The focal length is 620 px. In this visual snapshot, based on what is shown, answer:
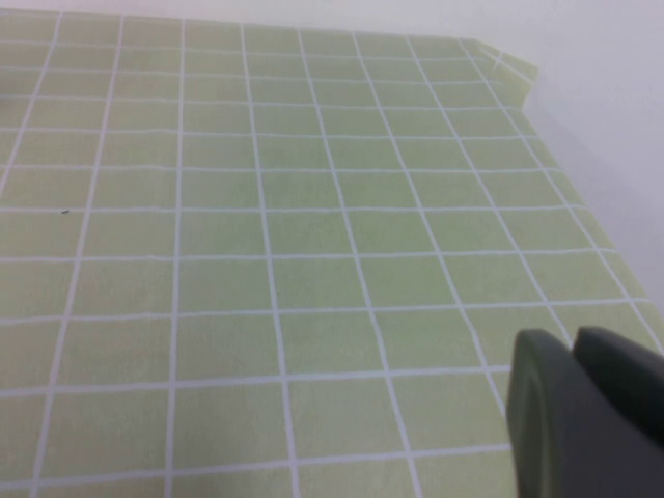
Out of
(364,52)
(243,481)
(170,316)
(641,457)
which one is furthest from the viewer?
(364,52)

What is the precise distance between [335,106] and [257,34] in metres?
0.122

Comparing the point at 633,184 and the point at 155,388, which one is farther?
the point at 633,184

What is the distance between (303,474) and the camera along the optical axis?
0.247 m

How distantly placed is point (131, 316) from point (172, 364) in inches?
1.38

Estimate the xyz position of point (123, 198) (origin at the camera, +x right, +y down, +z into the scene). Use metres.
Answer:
(-0.113, -0.033, 0.356)

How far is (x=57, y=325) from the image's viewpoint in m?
0.286

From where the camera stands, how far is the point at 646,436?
78 millimetres

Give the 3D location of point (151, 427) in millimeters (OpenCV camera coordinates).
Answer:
(-69, 69, 253)

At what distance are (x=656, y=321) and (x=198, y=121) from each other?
0.994 feet

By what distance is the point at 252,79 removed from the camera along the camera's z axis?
0.475 m

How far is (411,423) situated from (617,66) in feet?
1.314

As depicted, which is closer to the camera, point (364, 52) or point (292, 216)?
point (292, 216)

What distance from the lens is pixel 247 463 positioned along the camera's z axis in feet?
0.811

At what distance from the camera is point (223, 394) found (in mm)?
269

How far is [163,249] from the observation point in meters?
0.330

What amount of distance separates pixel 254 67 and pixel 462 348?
292mm

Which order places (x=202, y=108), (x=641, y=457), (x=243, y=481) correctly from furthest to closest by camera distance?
(x=202, y=108) → (x=243, y=481) → (x=641, y=457)

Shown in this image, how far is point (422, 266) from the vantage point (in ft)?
1.126

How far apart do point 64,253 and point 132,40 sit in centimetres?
24.6

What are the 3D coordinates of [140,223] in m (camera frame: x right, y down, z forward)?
(-0.100, -0.018, 0.342)

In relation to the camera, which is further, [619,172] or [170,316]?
[619,172]

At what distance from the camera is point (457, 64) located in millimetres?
533
